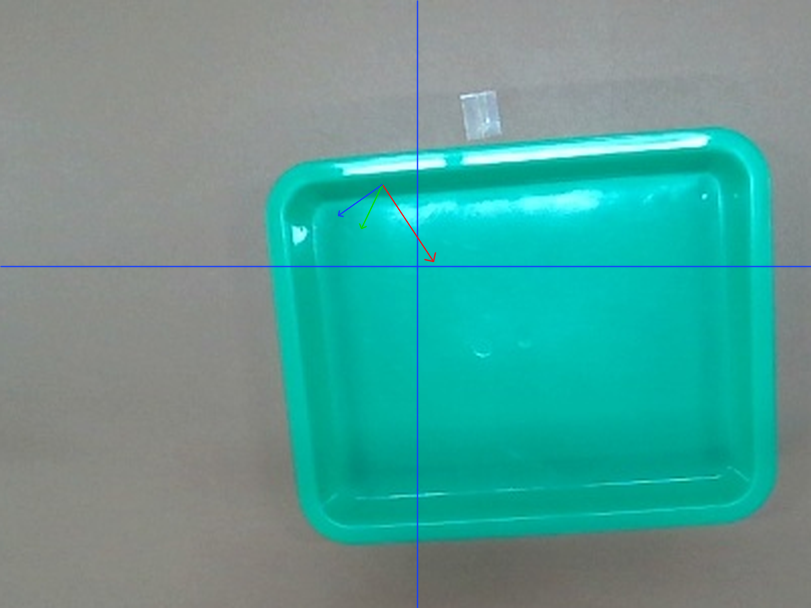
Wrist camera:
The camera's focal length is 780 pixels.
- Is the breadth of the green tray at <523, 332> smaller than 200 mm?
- nope
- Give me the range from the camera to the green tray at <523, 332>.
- 566 mm from the camera.
